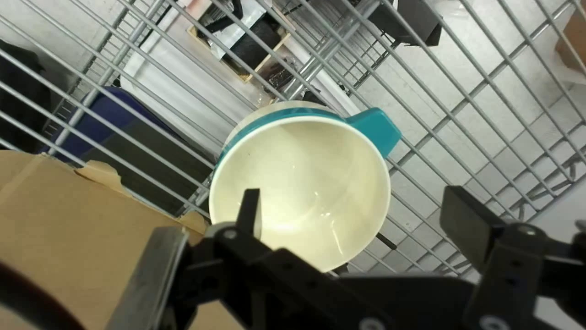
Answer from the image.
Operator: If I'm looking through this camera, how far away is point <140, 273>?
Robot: 0.093 metres.
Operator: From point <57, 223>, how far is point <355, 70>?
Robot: 0.785 metres.
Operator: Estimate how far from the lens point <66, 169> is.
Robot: 0.258 metres.
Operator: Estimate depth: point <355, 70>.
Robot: 0.885 metres.
